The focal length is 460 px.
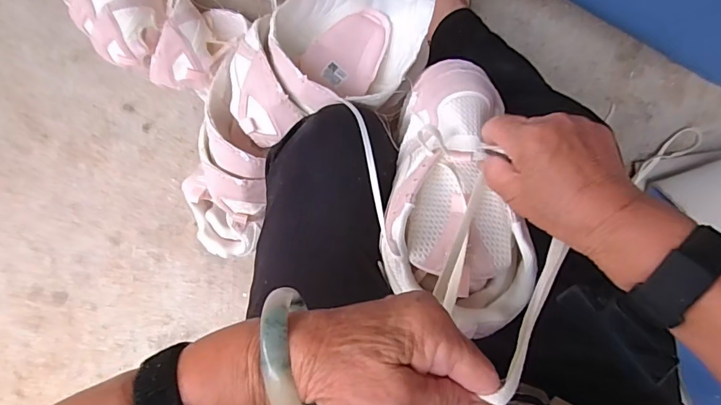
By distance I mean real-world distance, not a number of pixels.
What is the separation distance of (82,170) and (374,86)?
1.972ft

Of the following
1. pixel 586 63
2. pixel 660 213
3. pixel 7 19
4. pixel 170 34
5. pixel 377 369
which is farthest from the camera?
pixel 7 19

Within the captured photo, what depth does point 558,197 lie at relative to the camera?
0.933 feet

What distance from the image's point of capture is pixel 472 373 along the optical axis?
214mm

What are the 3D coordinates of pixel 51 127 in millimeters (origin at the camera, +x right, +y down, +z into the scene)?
(-555, -135, 830)

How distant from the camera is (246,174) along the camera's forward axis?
1.636ft

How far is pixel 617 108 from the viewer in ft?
2.514

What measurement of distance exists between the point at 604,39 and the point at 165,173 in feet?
2.556

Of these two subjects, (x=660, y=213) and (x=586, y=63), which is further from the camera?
(x=586, y=63)

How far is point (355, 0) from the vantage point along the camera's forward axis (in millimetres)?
535

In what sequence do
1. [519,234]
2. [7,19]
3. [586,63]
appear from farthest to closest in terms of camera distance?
[7,19], [586,63], [519,234]

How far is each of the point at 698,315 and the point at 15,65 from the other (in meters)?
1.049

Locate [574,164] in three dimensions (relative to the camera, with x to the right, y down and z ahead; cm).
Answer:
(13.1, -2.3, 28.2)

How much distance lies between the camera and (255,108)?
1.622ft

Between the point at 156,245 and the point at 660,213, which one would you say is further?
the point at 156,245

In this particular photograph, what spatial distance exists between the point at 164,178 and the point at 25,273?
1.000ft

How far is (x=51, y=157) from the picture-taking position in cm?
83.1

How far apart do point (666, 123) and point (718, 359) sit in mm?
652

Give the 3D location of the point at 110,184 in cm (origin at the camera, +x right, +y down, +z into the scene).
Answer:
(-44.7, -3.1, 82.5)

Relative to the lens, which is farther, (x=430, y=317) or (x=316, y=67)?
(x=316, y=67)

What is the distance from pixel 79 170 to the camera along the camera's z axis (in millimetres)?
829

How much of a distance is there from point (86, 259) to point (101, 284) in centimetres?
5.1

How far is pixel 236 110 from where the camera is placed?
0.505 meters
